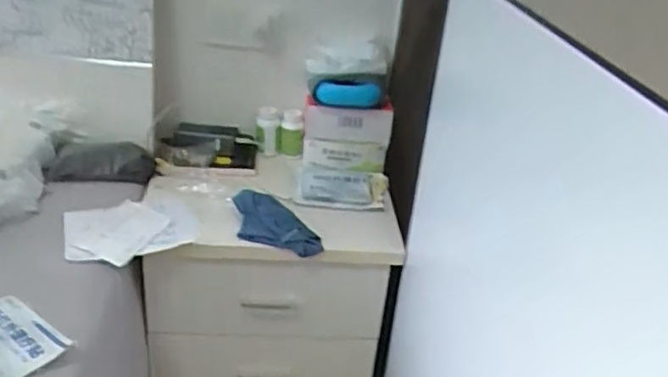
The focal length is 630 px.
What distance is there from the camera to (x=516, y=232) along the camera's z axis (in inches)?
45.04

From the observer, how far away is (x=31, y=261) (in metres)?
1.010

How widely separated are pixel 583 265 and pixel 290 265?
1.832 feet

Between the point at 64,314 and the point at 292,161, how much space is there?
22.25 inches

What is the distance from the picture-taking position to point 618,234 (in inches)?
45.81

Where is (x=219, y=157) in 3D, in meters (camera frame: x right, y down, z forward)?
(-0.230, -0.062, 1.254)

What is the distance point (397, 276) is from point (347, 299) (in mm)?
103

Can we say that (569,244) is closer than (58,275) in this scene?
No

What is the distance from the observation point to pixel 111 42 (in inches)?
42.06

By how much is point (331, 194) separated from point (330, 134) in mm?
123

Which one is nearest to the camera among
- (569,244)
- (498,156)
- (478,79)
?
(478,79)

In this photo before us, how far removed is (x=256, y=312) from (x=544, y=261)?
54.7 cm

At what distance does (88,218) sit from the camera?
106.0 cm

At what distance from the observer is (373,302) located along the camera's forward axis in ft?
3.862

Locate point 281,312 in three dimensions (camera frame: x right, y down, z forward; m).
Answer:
(-0.096, 0.230, 1.159)

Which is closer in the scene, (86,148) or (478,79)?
(478,79)

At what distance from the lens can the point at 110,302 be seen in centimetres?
100.4

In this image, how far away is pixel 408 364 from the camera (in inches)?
49.73

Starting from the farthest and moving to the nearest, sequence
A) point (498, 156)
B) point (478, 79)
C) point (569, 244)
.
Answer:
point (569, 244) > point (498, 156) > point (478, 79)

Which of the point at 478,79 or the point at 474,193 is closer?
the point at 478,79

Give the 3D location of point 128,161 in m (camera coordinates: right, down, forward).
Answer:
(-0.406, -0.053, 1.237)

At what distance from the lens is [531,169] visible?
1083 mm

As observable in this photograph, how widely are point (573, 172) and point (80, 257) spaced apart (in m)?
0.850
